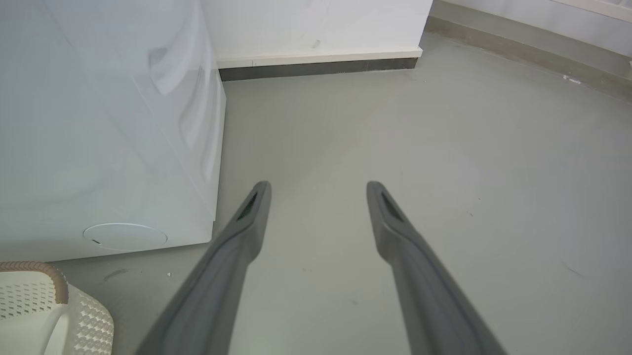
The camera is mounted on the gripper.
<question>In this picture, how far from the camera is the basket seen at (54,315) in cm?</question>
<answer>about 25.4 cm</answer>
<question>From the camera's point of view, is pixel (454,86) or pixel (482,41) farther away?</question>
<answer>pixel (482,41)</answer>
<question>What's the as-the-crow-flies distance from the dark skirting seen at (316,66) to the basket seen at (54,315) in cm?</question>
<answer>about 85.7 cm</answer>
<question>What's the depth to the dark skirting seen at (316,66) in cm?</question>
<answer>about 85.4 cm</answer>
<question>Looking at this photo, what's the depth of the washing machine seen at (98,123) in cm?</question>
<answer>about 21.5 cm</answer>
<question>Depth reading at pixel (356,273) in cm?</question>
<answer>about 45.2 cm</answer>
